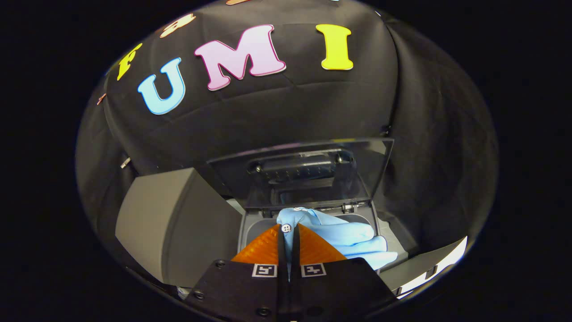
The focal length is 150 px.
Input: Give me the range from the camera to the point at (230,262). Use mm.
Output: 63
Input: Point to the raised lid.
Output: (304,174)
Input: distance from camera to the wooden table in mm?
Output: Not found.
